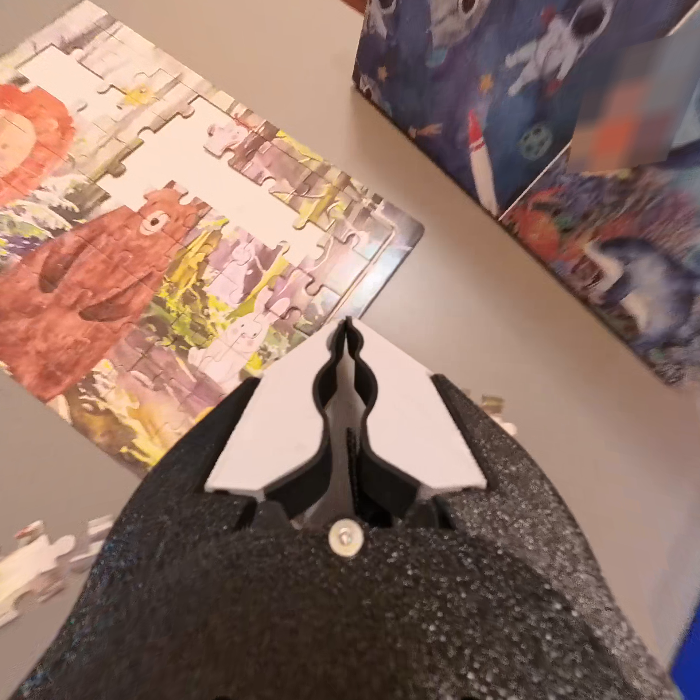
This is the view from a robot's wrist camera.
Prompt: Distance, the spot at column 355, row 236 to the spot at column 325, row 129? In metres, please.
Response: roughly 0.087 metres

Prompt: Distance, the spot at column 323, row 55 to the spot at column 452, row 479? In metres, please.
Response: roughly 0.300 metres

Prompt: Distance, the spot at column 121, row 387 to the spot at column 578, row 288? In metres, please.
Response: roughly 0.278 metres

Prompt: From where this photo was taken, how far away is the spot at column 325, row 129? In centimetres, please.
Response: roughly 20.8 centimetres

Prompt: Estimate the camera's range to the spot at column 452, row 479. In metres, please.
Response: roughly 0.065 metres

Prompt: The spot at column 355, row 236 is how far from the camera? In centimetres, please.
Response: roughly 19.1 centimetres

